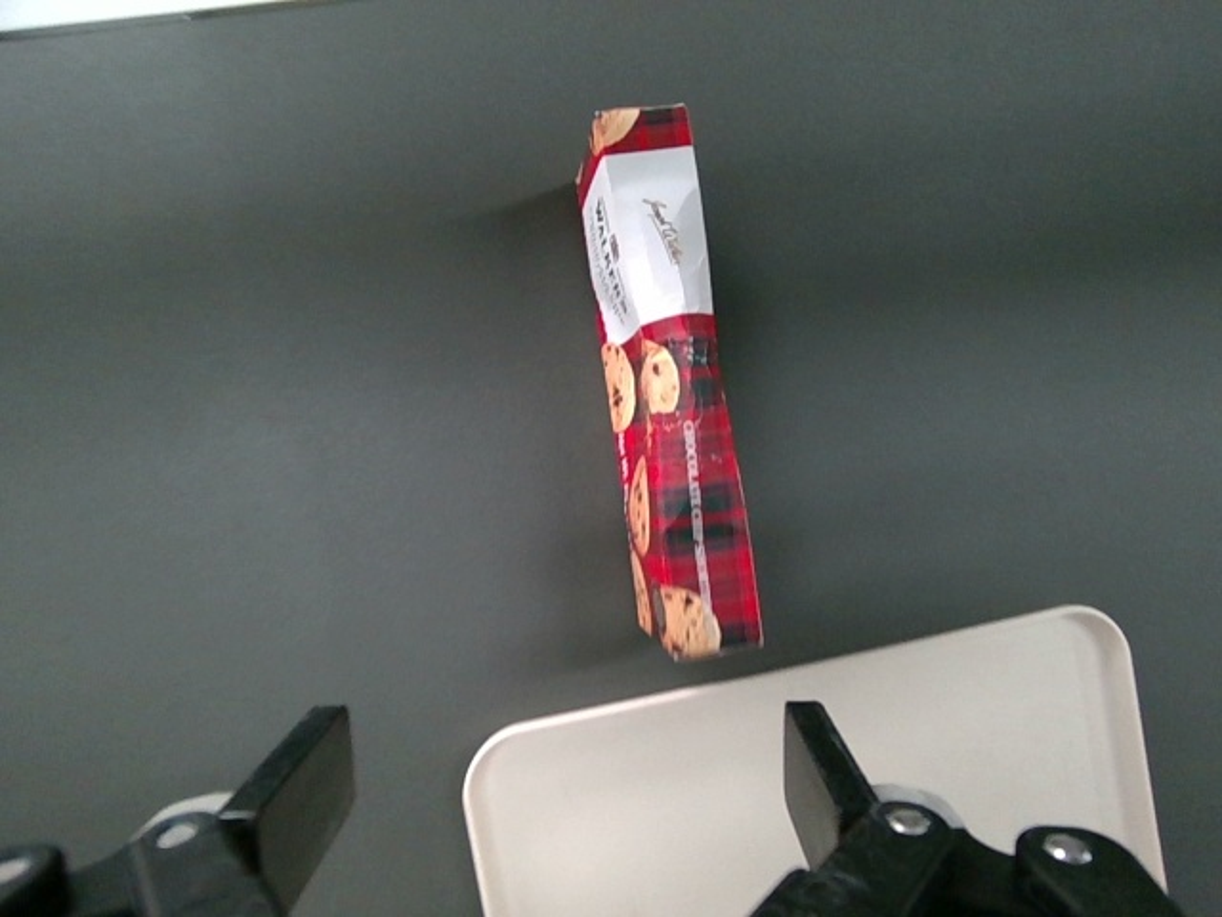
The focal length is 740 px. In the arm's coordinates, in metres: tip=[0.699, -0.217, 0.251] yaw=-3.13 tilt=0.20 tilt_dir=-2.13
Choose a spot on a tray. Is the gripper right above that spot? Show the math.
Tray: at (955, 747)
Going straight down, the gripper lands at: (544, 567)
Error right in the image ≈ 0.236 m
Error up in the image ≈ -0.113 m
Image right, in the arm's axes = (cos(yaw), sin(yaw)) = (cos(-3.13), sin(-3.13)) = (-1.000, -0.012)
Image up, in the arm's axes = (-sin(yaw), cos(yaw)) = (0.012, -1.000)
Move = error right × image right + error up × image up = 0.236 × (-1.000, -0.012) + (-0.113) × (0.012, -1.000) = (-0.237, 0.110) m
Target = tip + move = (0.699, -0.217) + (-0.237, 0.110) = (0.462, -0.107) m
Distance to move = √((-0.237)² + 0.110²) = 0.261 m
Lined up (within 0.02 m)? 0.261 ≥ 0.02, so no
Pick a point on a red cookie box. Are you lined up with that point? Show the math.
Red cookie box: at (667, 461)
Going straight down, the gripper lands at: (544, 567)
Error right in the image ≈ 0.052 m
Error up in the image ≈ 0.055 m
Image right, in the arm's axes = (cos(yaw), sin(yaw)) = (cos(-3.13), sin(-3.13)) = (-1.000, -0.012)
Image up, in the arm's axes = (-sin(yaw), cos(yaw)) = (0.012, -1.000)
Move = error right × image right + error up × image up = 0.052 × (-1.000, -0.012) + 0.055 × (0.012, -1.000) = (-0.051, -0.056) m
Target = tip + move = (0.699, -0.217) + (-0.051, -0.056) = (0.648, -0.273) m
Distance to move = √((-0.051)² + (-0.056)²) = 0.076 m
Lined up (within 0.02 m)? 0.076 ≥ 0.02, so no
